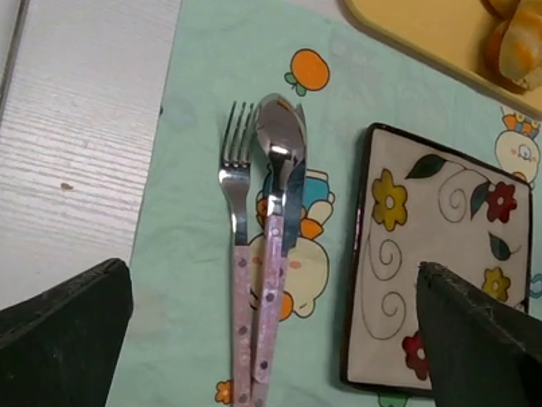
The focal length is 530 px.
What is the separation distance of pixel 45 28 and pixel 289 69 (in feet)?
0.57

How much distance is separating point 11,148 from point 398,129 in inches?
11.36

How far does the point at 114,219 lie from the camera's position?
0.34 metres

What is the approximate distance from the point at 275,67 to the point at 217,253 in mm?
150

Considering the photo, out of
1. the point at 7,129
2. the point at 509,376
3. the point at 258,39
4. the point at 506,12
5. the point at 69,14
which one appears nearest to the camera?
the point at 509,376

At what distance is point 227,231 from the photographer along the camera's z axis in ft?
1.22

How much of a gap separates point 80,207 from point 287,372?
0.606ft

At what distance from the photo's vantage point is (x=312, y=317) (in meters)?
0.40

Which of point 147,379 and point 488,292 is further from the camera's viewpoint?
point 488,292

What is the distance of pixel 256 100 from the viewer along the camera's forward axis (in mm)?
396

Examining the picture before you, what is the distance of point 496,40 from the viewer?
1.637ft

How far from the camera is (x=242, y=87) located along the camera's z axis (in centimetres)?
39.2

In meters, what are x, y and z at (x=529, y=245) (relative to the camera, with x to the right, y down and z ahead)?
(0.254, 0.041, 0.508)

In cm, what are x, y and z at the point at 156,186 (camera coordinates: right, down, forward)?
(-7.5, -1.1, 35.3)

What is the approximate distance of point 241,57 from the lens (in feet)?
1.30

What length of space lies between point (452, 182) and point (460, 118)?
2.81 inches

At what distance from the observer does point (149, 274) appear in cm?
34.4

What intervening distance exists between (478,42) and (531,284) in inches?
9.87

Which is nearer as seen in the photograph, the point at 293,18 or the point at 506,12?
the point at 293,18

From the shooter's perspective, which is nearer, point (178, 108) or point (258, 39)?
point (178, 108)

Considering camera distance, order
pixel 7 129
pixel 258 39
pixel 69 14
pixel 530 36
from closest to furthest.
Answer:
pixel 7 129 < pixel 69 14 < pixel 258 39 < pixel 530 36

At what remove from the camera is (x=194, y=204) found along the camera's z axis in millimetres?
363

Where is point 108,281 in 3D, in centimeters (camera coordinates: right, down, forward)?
(-4.2, 2.0, 13.6)
